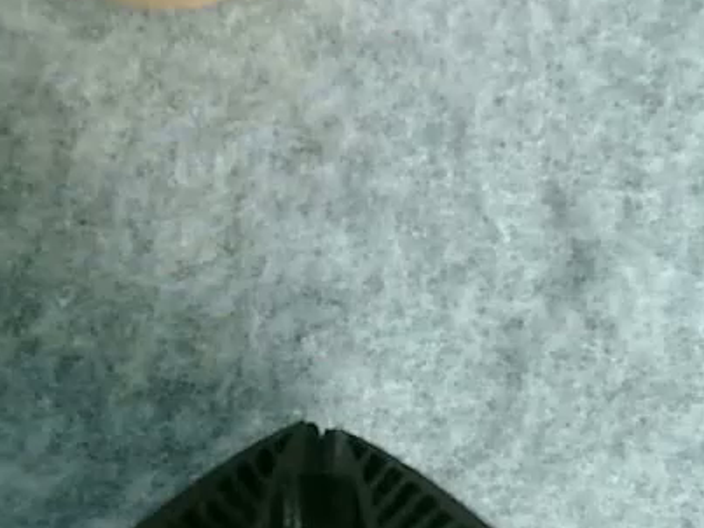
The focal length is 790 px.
range to the spot at 42,383: 0.131 m
estimated depth of the spot at 563,224: 0.141 m
the spot at 62,27 depth estimate: 0.142 m
distance camera to the spot at 348,256: 0.137 m
estimated depth of the spot at 685,249: 0.141 m
distance camera to the spot at 446,172: 0.141 m
